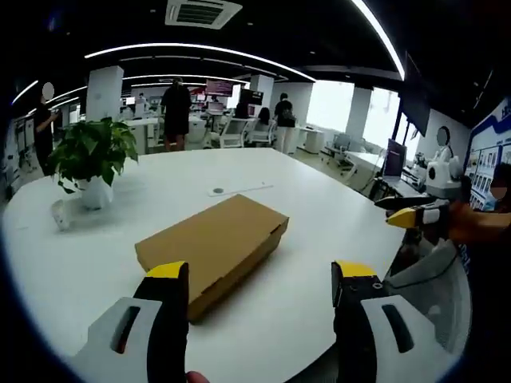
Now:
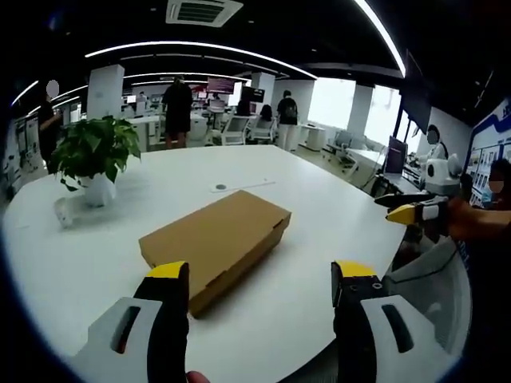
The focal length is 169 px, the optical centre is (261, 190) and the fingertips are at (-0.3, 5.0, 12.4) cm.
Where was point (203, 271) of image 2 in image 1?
[199, 278]
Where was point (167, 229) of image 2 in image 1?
[164, 233]
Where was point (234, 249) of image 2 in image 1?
[230, 255]
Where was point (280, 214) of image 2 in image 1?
[278, 219]
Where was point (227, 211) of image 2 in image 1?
[224, 216]
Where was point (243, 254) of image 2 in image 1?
[241, 259]
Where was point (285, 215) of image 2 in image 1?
[282, 220]
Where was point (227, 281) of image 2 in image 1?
[223, 287]
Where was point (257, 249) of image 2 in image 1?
[254, 254]
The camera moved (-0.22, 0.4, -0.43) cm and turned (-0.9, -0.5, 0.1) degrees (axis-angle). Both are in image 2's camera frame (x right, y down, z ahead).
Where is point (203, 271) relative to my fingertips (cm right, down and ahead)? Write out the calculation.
In image 1: (199, 278)
Lens distortion: too large to triangulate
Estimated depth ~ 22.0 cm
Right of the camera ~ -8.7 cm
Down from the camera ~ 12.1 cm
From the fingertips = (right, down, depth) - fingertips = (-8.7, 12.1, 22.0) - (-0.3, 5.0, 12.4) = (-8.4, 7.1, 9.6) cm
Between the fingers? no
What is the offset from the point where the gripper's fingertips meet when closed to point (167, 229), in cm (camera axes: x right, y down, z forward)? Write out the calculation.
In image 1: (164, 233)
Lens distortion: too large to triangulate
Estimated depth ~ 28.0 cm
Right of the camera ~ -17.9 cm
Down from the camera ~ 7.4 cm
From the fingertips = (right, down, depth) - fingertips = (-17.9, 7.4, 28.0) - (-0.3, 5.0, 12.4) = (-17.6, 2.4, 15.6) cm
Between the fingers? no
